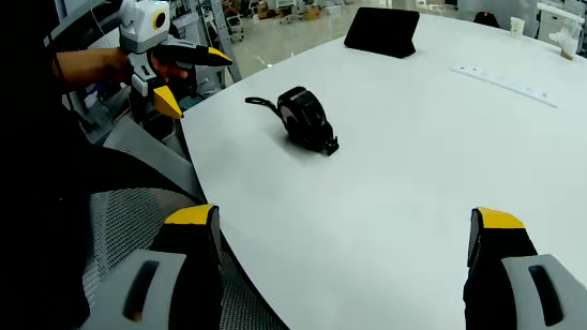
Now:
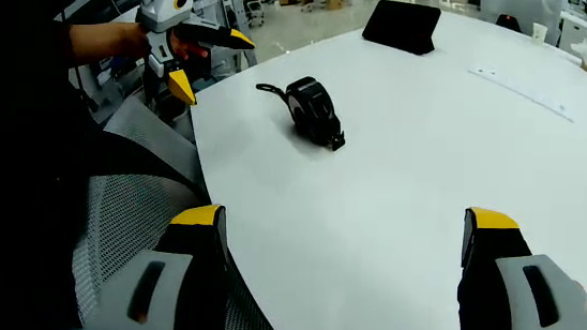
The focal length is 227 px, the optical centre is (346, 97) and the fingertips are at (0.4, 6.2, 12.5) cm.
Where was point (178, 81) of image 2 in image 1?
[164, 97]
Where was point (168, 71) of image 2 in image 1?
[153, 88]
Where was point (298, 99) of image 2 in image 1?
[290, 108]
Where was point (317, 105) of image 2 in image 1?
[310, 112]
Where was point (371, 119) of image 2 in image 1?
[361, 123]
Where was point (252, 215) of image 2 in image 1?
[253, 225]
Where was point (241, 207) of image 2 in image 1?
[243, 218]
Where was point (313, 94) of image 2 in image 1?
[305, 103]
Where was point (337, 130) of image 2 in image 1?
[330, 135]
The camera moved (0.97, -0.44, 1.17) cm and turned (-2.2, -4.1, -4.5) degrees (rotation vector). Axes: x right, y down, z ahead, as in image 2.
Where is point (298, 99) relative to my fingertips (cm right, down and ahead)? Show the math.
Same point in image 1: (290, 108)
Lens distortion: small
Corrected for the turn = (290, 108) rotated by (2.2, 4.1, 4.5) degrees = (307, 95)
Parallax in x = 307 - 298 = 9 px, too small to triangulate
Depth ~ 31.4 cm
Right of the camera = (x - centre x) * depth / focal length = (298 - 346) * 31.4 / 227 = -6.6 cm
Down from the camera = (y - centre y) * depth / focal length = (99 - 97) * 31.4 / 227 = 0.3 cm
Offset = (right, down, depth) - fingertips = (-6.6, 0.3, 31.4) - (0.4, 6.2, 12.5) = (-7.0, -5.9, 18.9) cm
Between the fingers? no
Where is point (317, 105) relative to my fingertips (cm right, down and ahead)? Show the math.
Same point in image 1: (310, 112)
Lens distortion: small
Corrected for the turn = (310, 112) rotated by (2.2, 4.1, 4.5) degrees = (326, 101)
Parallax in x = 326 - 317 = 9 px, too small to triangulate
Depth ~ 30.8 cm
Right of the camera = (x - centre x) * depth / focal length = (317 - 346) * 30.8 / 227 = -3.9 cm
Down from the camera = (y - centre y) * depth / focal length = (105 - 97) * 30.8 / 227 = 1.1 cm
Offset = (right, down, depth) - fingertips = (-3.9, 1.1, 30.8) - (0.4, 6.2, 12.5) = (-4.3, -5.1, 18.3) cm
Between the fingers? no
